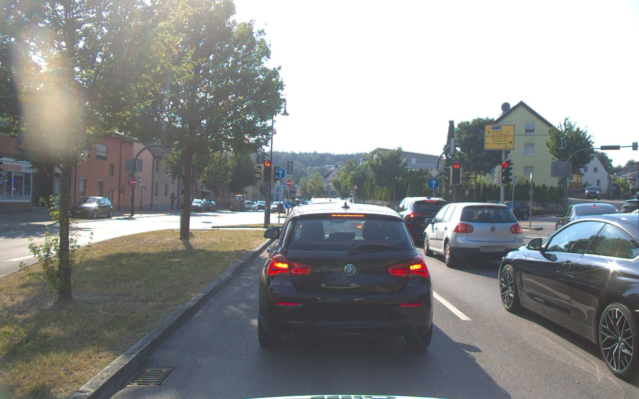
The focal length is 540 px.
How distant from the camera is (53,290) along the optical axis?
306 inches

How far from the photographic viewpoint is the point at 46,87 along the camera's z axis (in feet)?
21.0

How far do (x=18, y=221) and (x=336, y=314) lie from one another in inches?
1197

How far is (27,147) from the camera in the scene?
96.5 ft

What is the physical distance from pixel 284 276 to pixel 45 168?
32339mm

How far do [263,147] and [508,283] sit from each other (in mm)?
10594

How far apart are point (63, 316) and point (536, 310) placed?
235 inches

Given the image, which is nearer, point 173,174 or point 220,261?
point 220,261

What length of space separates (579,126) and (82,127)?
193ft

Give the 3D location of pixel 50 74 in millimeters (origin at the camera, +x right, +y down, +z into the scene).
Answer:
(-3244, -1372, 6353)

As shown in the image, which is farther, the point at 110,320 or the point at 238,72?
the point at 238,72

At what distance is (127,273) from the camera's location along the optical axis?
9867 millimetres

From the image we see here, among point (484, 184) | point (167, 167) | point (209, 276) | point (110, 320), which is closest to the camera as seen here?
point (110, 320)

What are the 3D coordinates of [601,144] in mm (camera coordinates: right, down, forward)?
(26908, -4774, 52283)

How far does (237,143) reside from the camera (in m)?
16.9

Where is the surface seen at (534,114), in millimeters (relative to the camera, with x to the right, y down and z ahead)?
(26937, -10027, 68805)

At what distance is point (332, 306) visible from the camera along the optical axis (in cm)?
491

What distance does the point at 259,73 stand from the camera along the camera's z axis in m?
15.5

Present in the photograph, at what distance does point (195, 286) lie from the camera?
8.41m

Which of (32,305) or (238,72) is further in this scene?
(238,72)

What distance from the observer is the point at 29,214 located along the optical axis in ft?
120

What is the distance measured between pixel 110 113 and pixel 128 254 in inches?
274

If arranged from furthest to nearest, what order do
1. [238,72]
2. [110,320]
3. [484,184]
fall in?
1. [484,184]
2. [238,72]
3. [110,320]
